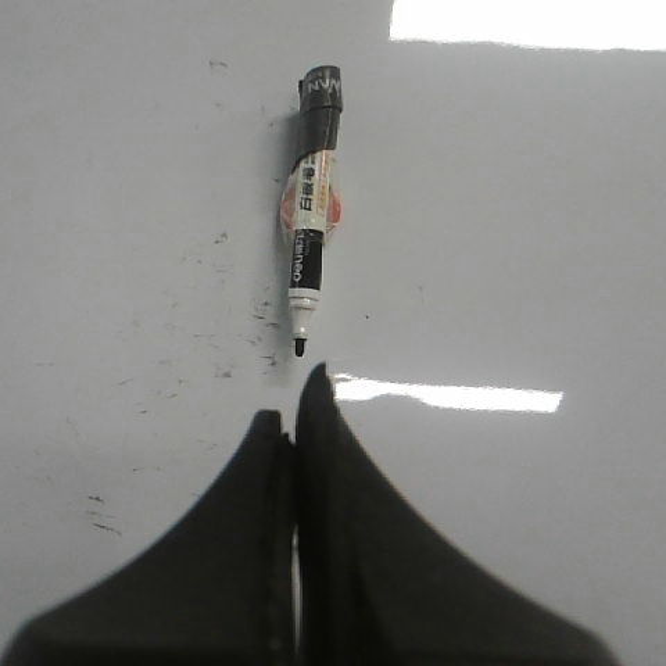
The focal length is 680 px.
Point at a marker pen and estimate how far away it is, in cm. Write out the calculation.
Pixel: (310, 201)
Endpoints: (309, 332), (312, 70)
Size in pixels = sqrt((312 - 309)^2 + (332 - 70)^2) = 262 px
Physical size ≈ 12.5 cm
Depth = focal length * physical size / size in pixels = 680 * 12.5 / 262 = 32.4 cm
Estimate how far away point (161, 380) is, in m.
0.326
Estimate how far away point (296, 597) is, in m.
0.087
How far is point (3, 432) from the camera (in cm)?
32.0
